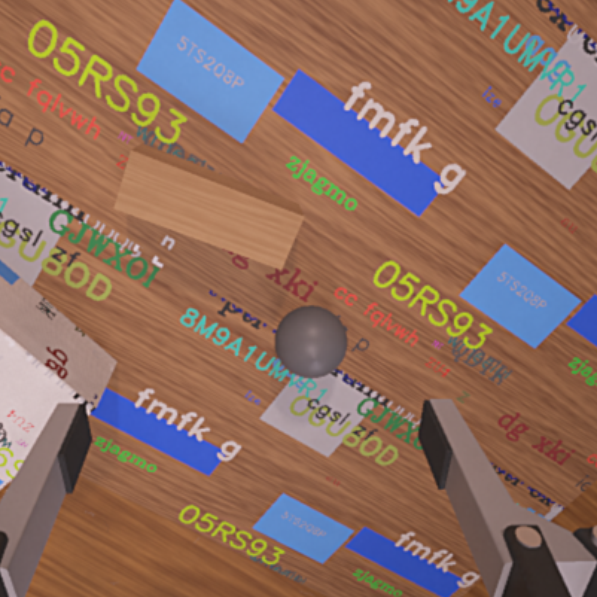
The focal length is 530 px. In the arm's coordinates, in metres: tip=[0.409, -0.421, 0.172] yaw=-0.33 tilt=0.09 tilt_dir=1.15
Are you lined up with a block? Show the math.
Block: pixel (209, 206)
Going straight down, the gripper lands at: (251, 249)
Offset right in the image ≈ -0.020 m
Offset up in the image ≈ 0.030 m
Image right, in the arm's axes = (cos(yaw), sin(yaw)) = (cos(-0.33), sin(-0.33)) = (0.946, -0.324)
Image up, in the arm's axes = (-sin(yaw), cos(yaw)) = (0.324, 0.946)
Move = offset right × image right + offset up × image up = -0.020 × (0.946, -0.324) + 0.030 × (0.324, 0.946) = (-0.009, 0.035) m
Target = tip + move = (0.409, -0.421) + (-0.009, 0.035) = (0.400, -0.386) m
Distance to move = √((-0.009)² + 0.035²) = 0.036 m
Lined up (within 0.02 m)? 0.036 ≥ 0.02, so no
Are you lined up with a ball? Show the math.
Ball: pixel (310, 341)
Going straight down, the gripper lands at: (251, 249)
Offset right in the image ≈ 0.030 m
Offset up in the image ≈ -0.038 m
Image right, in the arm's axes = (cos(yaw), sin(yaw)) = (cos(-0.33), sin(-0.33)) = (0.946, -0.324)
Image up, in the arm's axes = (-sin(yaw), cos(yaw)) = (0.324, 0.946)
Move = offset right × image right + offset up × image up = 0.030 × (0.946, -0.324) + (-0.038) × (0.324, 0.946) = (0.016, -0.046) m
Target = tip + move = (0.409, -0.421) + (0.016, -0.046) = (0.425, -0.467) m
Distance to move = √(0.016² + (-0.046)²) = 0.049 m
Lined up (within 0.02 m)? 0.049 ≥ 0.02, so no
